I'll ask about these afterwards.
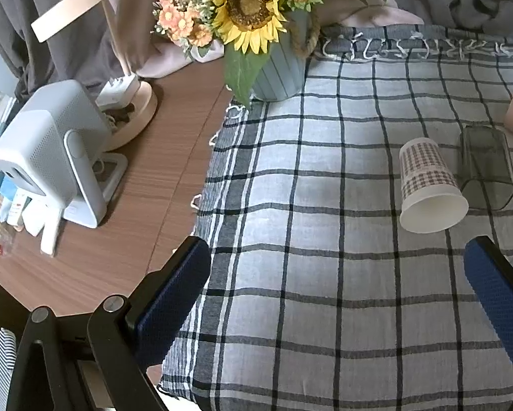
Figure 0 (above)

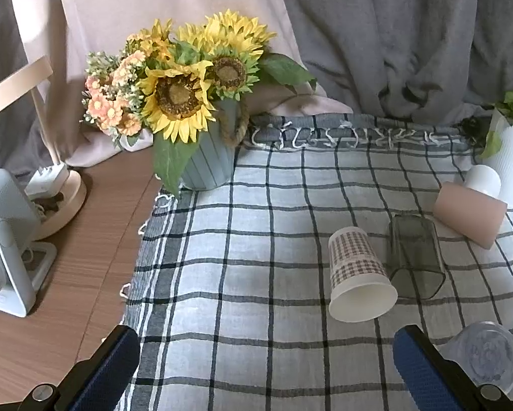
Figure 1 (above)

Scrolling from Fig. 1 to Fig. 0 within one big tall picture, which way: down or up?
down
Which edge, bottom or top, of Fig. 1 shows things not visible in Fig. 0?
top
